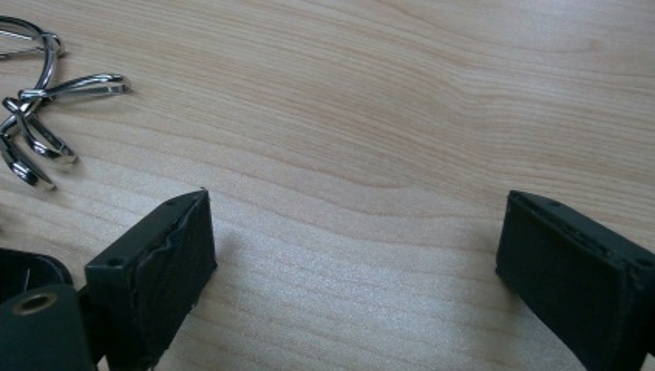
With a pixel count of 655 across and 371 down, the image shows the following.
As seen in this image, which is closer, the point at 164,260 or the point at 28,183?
the point at 164,260

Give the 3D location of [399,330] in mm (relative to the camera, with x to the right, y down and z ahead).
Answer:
(20, 40, 93)

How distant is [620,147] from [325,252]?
0.115m

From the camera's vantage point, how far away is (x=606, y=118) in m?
0.128

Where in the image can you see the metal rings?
[40,95]

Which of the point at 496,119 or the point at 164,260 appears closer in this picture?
the point at 164,260

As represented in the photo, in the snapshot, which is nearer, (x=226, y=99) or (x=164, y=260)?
(x=164, y=260)

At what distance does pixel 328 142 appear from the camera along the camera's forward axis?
0.121 metres

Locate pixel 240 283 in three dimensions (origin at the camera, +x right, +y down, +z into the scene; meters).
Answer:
(-0.025, 0.029, 0.098)

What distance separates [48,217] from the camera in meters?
0.107

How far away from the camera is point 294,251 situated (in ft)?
0.336

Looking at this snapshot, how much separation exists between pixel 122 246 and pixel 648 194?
0.508 feet

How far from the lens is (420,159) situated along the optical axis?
118 mm

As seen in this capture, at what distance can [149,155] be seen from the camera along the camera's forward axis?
11.8cm

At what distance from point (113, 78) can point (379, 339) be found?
5.32 inches

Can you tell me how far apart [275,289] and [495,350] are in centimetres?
6.3

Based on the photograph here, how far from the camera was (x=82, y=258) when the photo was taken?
10.1 centimetres

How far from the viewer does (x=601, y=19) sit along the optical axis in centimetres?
15.4
